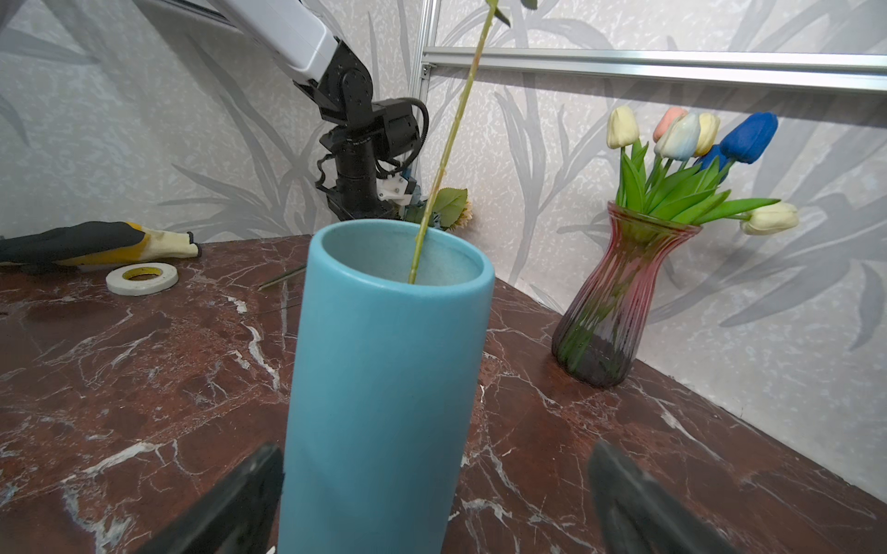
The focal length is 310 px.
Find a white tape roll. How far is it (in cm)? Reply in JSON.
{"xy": [127, 281], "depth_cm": 41.2}
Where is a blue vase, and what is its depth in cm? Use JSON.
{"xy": [389, 349], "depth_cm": 9.6}
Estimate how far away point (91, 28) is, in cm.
44.3
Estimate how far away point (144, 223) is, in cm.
56.4
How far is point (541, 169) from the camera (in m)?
0.620
